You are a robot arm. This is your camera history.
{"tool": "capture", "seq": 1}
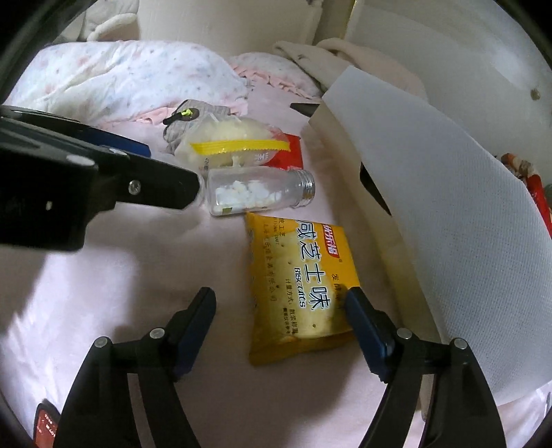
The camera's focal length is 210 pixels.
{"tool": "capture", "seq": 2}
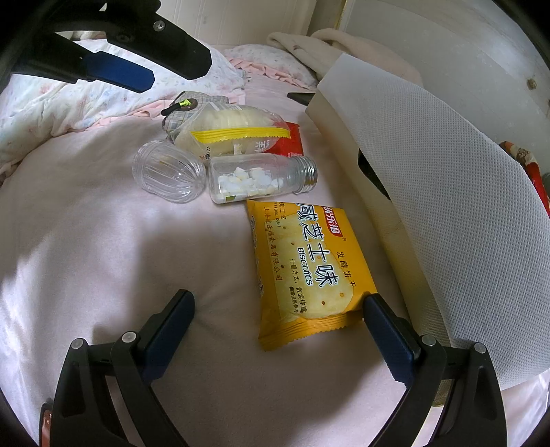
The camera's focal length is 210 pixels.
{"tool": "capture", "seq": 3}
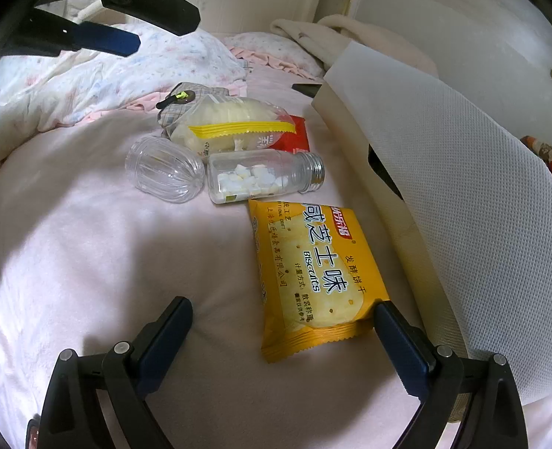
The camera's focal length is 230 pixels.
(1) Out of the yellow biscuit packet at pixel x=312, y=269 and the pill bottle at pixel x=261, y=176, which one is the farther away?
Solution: the pill bottle
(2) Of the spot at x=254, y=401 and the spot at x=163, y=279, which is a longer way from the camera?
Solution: the spot at x=163, y=279
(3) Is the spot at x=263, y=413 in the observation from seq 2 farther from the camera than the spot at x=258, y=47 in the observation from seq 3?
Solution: nope
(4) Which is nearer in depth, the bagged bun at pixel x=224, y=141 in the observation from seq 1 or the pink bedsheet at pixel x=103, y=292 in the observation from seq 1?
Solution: the pink bedsheet
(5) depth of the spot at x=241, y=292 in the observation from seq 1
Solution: 0.121 m
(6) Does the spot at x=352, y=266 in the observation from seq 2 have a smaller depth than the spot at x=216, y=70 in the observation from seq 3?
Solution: yep
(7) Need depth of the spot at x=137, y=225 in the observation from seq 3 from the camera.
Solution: 0.133 m
